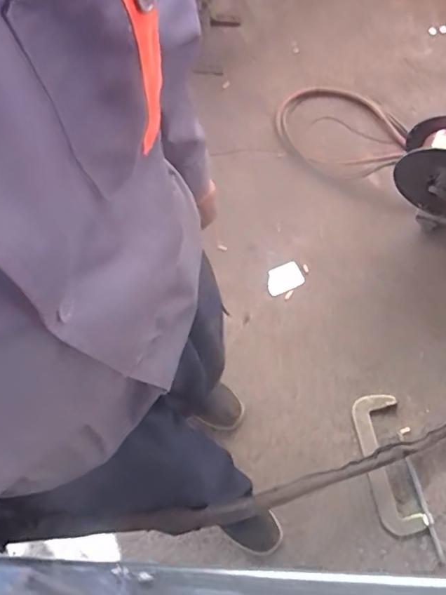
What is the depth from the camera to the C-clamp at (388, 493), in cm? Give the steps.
Opposite edges: (387, 394), (440, 565)
Real span parallel to the image plane: about 42.1 cm
Span in the image = sqrt((440 - 387)^2 + (565 - 394)^2) = 179 px
Focal length: about 540 px
Depth = focal length * real span / span in the image = 540 * 42.1 / 179 = 127.0 cm
